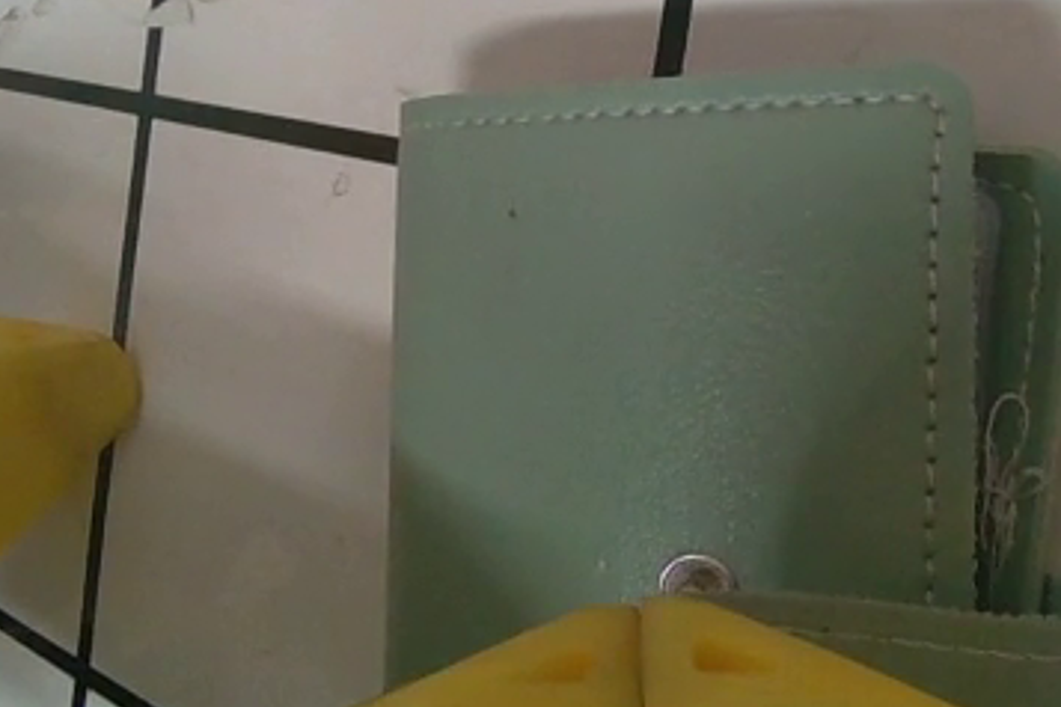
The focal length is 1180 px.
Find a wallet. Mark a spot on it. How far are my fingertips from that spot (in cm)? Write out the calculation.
Where the fingertips would meet: at (640, 668), depth ≈ 9.3 cm
Wallet: at (738, 328), depth ≈ 11.2 cm
Forward = object depth - fingertip depth = 11.2 - 9.3 = 1.9 cm
Right of the fingertips ≈ 1.0 cm
Down from the fingertips ≈ -2.6 cm
Total distance = sqrt(forward^2 + right^2 + down^2) = sqrt(1.9^2 + 1.0^2 + (-2.6)^2) = 3.4 cm
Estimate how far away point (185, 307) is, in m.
0.190
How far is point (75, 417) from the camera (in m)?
0.192
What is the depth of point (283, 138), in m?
0.178
